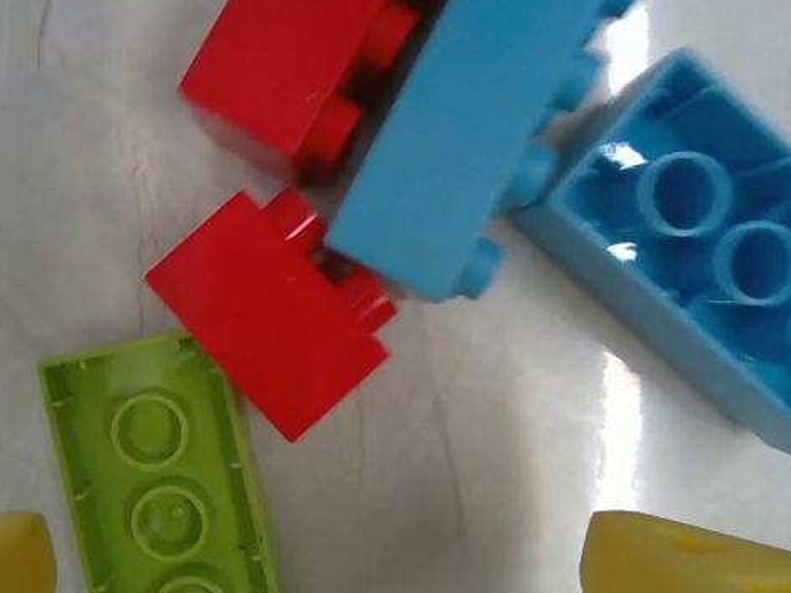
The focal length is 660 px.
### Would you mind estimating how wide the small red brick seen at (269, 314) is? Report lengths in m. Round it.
About 0.02 m.

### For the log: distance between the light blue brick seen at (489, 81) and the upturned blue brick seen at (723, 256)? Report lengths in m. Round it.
I get 0.05 m.

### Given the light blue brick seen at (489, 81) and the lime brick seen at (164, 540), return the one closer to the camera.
The light blue brick is closer.

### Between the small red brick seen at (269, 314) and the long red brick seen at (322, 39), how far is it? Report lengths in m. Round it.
~0.04 m

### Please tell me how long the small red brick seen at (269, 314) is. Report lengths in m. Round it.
Somewhere around 0.03 m.

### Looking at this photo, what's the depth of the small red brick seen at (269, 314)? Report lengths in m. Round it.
Roughly 0.09 m.

